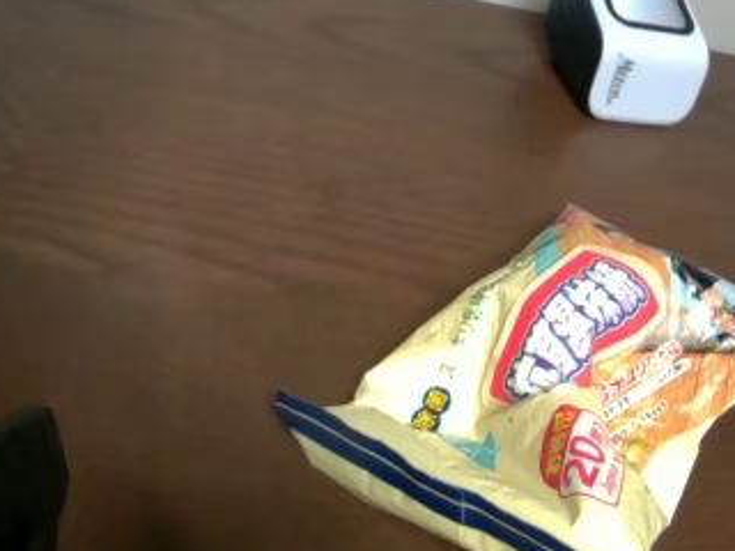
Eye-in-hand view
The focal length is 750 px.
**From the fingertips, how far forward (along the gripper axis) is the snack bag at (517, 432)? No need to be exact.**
12 cm

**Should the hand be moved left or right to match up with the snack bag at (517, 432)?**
right

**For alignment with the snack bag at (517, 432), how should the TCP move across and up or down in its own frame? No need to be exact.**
right: 4 cm / down: 11 cm

